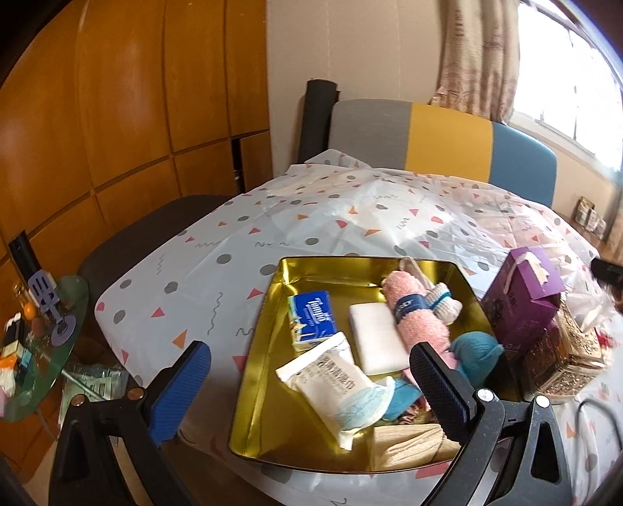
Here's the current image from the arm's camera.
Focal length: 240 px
What's the straight distance from the white wet-wipe pack seen at (x=331, y=385) over to the pink rolled towel seen at (x=417, y=315) in m? Format: JSON
=> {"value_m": 0.125}
Where along the depth axis is the spot at (x=374, y=162), counting from the camera in m? Format: JSON
=> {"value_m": 0.961}
I want to know how far the pink rolled towel seen at (x=417, y=315) is from the camera. In m, please. Format: JSON
=> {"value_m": 0.251}
How far off is the gold tray seen at (x=253, y=389) from whoever took this picture in m? Format: JSON
=> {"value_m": 0.225}
